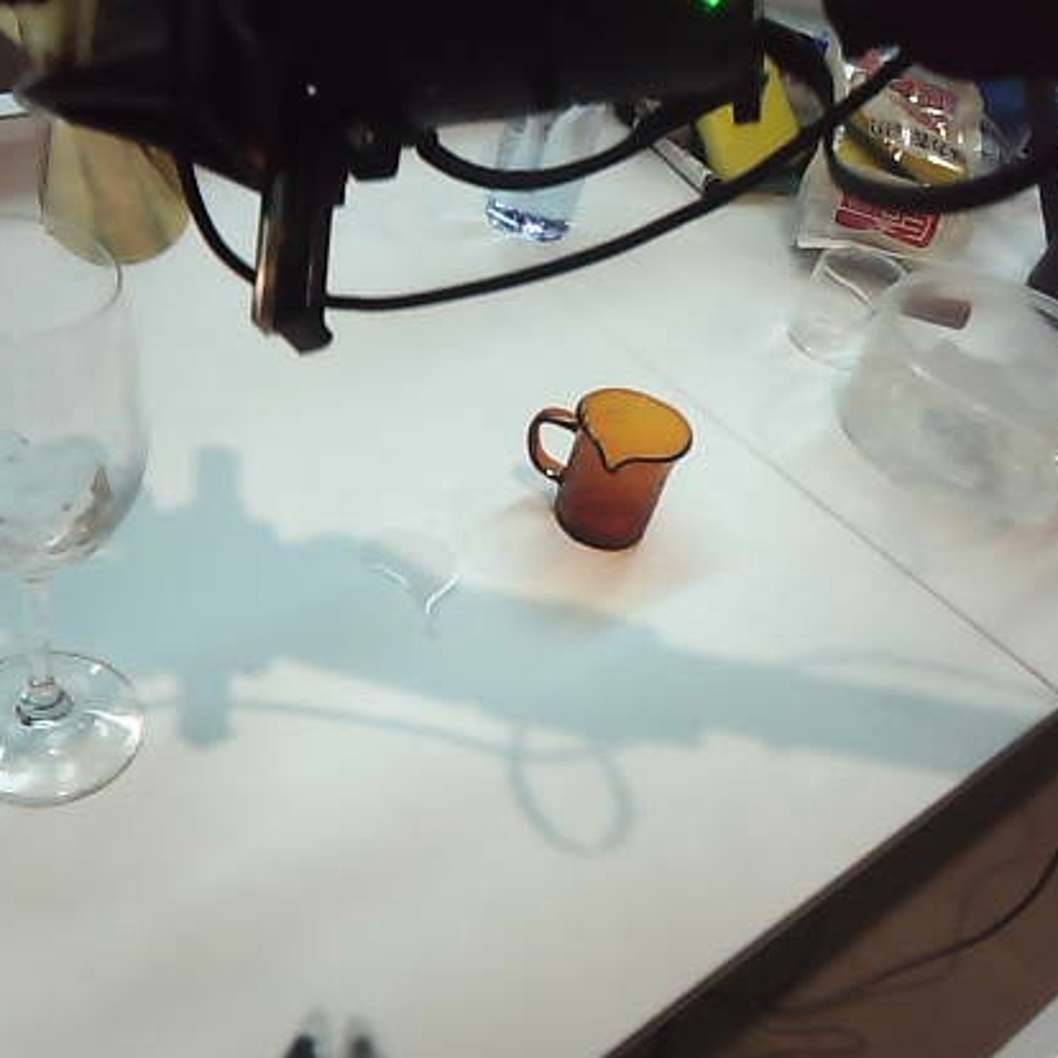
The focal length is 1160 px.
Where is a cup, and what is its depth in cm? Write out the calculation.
Location: (629, 433)
Endpoints: (560, 524), (634, 393)
Size in the image = √((634 − 560)² + (524 − 393)²) = 150 px
Real size ≈ 7.7 cm
Distance from the camera = focal length × real size ÷ size in the image = 1160 × 7.7 ÷ 150 = 59.5 cm
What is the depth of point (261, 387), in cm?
63.6
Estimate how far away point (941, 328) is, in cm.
75.9
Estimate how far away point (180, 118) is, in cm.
31.2
